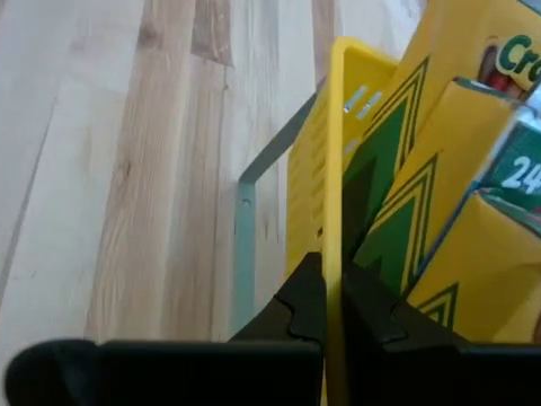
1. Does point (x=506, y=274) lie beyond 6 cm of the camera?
Yes.
